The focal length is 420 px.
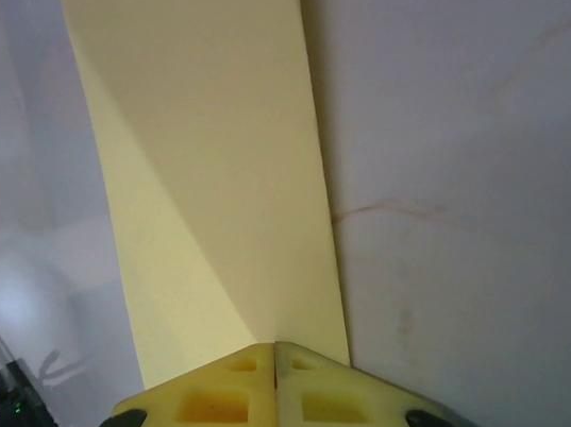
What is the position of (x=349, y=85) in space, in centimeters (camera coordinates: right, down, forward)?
(1.0, -2.0, 6.5)

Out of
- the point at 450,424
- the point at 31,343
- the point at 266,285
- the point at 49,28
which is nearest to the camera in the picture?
the point at 450,424

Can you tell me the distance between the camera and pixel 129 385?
182mm

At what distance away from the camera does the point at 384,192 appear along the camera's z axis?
6.5cm

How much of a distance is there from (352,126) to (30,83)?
170 millimetres

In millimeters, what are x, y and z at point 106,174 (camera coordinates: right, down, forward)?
(-60, -13, 139)

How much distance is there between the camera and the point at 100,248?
6.44 inches

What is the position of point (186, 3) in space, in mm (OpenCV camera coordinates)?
(-21, -44, 86)

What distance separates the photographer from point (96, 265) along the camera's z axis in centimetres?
17.3

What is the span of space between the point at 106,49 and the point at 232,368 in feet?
0.308

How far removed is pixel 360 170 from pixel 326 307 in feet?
0.090

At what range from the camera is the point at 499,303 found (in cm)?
5.7

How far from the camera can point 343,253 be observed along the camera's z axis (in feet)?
0.243

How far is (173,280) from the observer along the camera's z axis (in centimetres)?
12.1

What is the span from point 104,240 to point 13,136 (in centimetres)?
11.1

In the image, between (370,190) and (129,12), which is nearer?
(370,190)

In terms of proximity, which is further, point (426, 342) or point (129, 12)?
point (129, 12)

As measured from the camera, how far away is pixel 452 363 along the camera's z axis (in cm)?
6.4

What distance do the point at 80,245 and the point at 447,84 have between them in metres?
0.172

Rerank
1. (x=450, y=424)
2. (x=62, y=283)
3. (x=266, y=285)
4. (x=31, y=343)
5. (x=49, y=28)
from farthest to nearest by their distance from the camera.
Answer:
1. (x=31, y=343)
2. (x=62, y=283)
3. (x=49, y=28)
4. (x=266, y=285)
5. (x=450, y=424)

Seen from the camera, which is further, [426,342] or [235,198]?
[235,198]

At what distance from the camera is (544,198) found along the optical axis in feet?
0.164

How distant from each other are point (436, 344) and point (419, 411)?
1.0 cm
